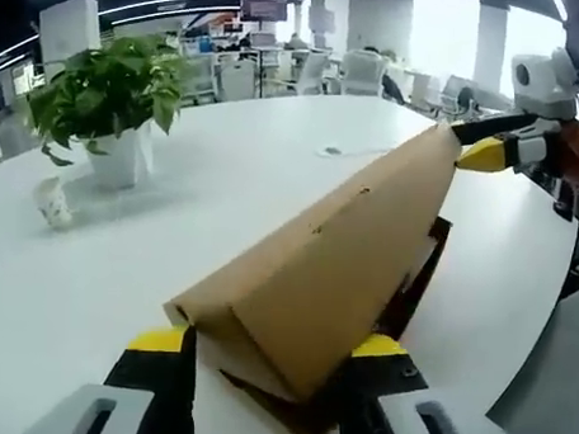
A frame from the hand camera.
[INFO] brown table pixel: Brown table not visible.
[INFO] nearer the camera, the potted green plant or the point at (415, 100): The potted green plant.
